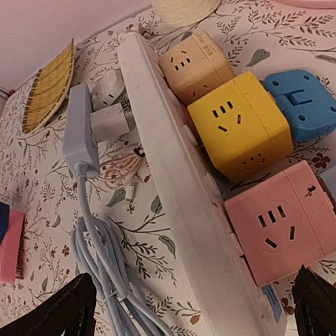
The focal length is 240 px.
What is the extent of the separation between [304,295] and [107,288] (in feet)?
0.594

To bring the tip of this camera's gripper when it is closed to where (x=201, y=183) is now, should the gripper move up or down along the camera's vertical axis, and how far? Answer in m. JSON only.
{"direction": "up", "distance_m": 0.043}

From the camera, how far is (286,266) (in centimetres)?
11.6

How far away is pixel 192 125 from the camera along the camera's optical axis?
0.640ft

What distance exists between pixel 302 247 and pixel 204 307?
2.49 inches

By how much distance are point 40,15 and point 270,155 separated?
0.578 metres

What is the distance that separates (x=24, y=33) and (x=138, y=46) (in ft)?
1.613

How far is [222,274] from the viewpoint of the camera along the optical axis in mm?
114

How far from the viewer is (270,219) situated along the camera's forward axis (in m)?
0.128

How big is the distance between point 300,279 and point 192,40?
0.214m

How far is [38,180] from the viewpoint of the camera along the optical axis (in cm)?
39.6

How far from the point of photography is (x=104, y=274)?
21.2 centimetres

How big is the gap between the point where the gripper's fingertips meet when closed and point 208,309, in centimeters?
3.0

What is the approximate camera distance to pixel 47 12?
0.422m

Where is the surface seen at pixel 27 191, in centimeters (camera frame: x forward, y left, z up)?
(41.0, 27.4, -4.5)

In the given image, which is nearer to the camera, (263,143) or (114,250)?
(263,143)

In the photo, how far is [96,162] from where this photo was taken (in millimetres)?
239

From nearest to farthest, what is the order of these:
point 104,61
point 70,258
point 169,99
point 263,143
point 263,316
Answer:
point 263,316 < point 263,143 < point 169,99 < point 70,258 < point 104,61

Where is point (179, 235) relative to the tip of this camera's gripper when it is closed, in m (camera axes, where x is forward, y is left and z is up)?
(0.040, 0.004, 0.013)

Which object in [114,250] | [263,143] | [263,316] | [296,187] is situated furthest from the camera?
[114,250]

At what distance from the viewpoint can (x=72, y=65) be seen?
1.265ft

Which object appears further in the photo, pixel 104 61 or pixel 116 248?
pixel 104 61

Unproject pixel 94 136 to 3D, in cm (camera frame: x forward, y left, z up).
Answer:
(26.5, 8.5, 3.5)

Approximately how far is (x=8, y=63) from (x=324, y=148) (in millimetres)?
825

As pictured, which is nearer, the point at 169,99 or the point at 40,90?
the point at 169,99

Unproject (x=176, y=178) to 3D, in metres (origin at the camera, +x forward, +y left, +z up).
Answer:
(0.145, -0.005, -0.007)

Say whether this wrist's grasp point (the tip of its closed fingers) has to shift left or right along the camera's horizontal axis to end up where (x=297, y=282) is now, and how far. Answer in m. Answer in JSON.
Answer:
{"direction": "right", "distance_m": 0.045}
